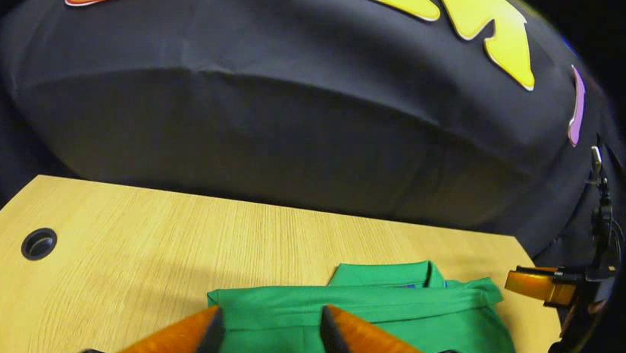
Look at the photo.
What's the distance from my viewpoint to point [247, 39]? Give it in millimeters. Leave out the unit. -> 208
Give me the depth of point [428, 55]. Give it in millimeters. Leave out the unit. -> 229
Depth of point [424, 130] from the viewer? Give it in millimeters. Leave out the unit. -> 283
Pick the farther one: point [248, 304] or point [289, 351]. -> point [248, 304]
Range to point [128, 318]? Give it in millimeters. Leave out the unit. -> 113
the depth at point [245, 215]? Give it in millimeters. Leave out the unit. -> 276
